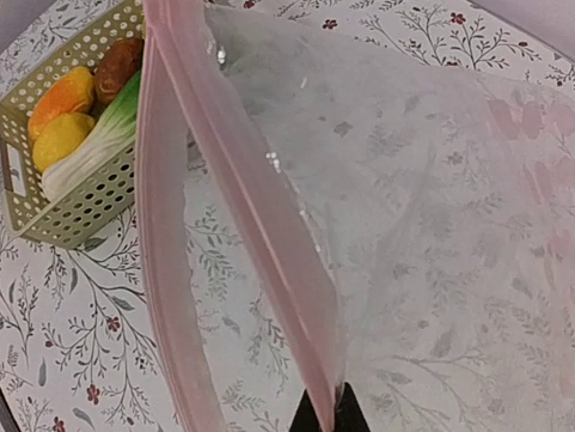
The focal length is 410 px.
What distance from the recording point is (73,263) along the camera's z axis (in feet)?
1.29

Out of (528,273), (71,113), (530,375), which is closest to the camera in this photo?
(530,375)

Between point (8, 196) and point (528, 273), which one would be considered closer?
point (528, 273)

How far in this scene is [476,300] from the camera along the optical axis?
0.29 metres

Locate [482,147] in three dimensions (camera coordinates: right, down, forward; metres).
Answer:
(0.175, -0.060, 0.335)

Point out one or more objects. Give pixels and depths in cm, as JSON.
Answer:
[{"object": "basket", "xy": [73, 211], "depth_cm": 34.9}]

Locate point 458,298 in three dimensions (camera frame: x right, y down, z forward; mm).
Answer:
(134, 67, 299)

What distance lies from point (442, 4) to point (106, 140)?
0.39m

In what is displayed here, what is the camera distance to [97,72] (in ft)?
1.36

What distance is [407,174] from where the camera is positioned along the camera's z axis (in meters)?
0.34

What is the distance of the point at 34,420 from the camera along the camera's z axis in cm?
34.2

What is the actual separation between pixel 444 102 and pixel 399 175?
0.09 meters

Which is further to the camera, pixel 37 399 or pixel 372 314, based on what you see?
pixel 37 399

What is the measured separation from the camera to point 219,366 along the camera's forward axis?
324 millimetres

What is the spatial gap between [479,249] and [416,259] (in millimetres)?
54

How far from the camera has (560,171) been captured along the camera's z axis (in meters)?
0.31

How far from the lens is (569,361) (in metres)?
0.26

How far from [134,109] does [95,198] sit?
0.09 metres
